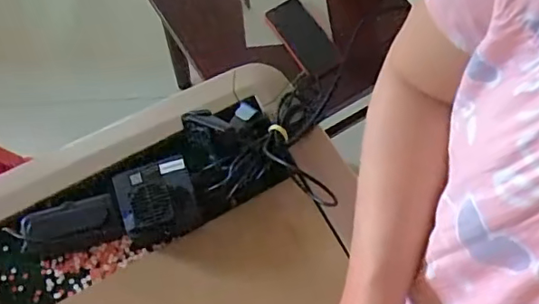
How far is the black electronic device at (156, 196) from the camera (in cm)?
57.0
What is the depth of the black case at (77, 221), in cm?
57.8
